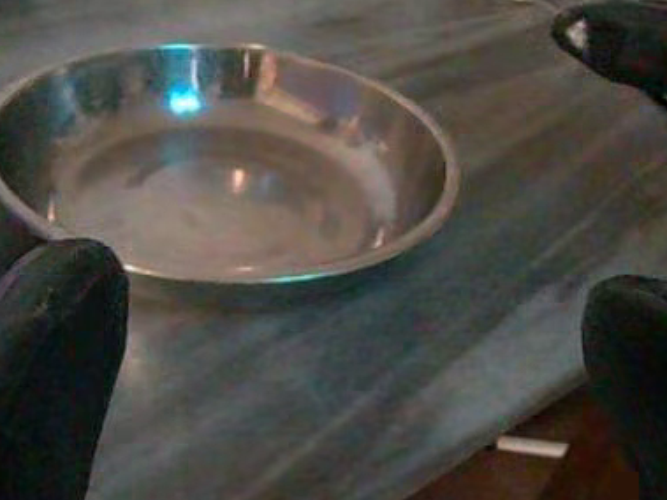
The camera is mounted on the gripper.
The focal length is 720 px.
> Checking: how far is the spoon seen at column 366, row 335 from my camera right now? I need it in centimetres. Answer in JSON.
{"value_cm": null}
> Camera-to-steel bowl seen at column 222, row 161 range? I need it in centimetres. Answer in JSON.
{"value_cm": 26.1}
